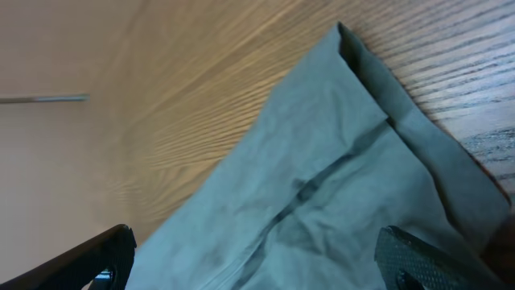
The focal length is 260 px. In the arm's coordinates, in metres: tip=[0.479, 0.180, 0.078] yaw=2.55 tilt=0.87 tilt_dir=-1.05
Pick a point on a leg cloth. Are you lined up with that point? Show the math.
Leg cloth: pixel (322, 185)
Spot straight below the gripper: (348, 201)
Gap right in the image: about -0.015 m
Gap up in the image: about 0.007 m
Image right, in the arm's axes = (cos(yaw), sin(yaw)) = (cos(2.55), sin(2.55)) = (-0.830, 0.558)
Image up, in the arm's axes = (-sin(yaw), cos(yaw)) = (-0.558, -0.830)
Move = gap right * image right + gap up * image up = -0.015 * (-0.830, 0.558) + 0.007 * (-0.558, -0.830) = (0.009, -0.014) m
Goal = tip + move = (0.479, 0.180) + (0.009, -0.014) = (0.488, 0.166) m
Length of the move = sqrt(0.009^2 + (-0.014)^2) = 0.017 m
Lined up (within 0.02 m)? 0.017 < 0.02, so yes
